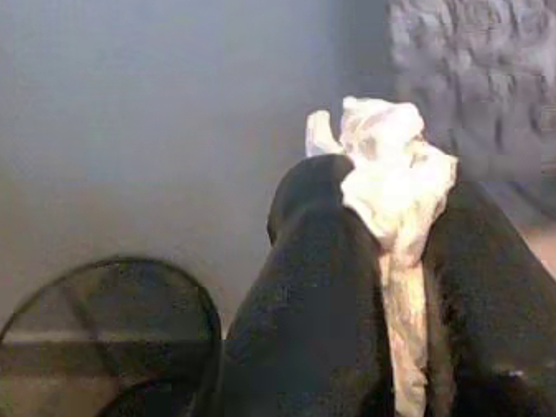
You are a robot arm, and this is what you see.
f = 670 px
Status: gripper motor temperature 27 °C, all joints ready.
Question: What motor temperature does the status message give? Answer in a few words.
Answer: 27 °C

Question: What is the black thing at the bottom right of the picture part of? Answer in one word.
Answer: Gripper

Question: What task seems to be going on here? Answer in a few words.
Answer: Picking up a crumpled tissue

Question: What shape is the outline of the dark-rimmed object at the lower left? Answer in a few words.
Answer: Round, like a circle

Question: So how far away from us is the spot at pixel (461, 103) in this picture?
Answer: It's about 13 inches away.

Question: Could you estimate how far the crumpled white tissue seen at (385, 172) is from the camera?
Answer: I'd estimate 3 inches.

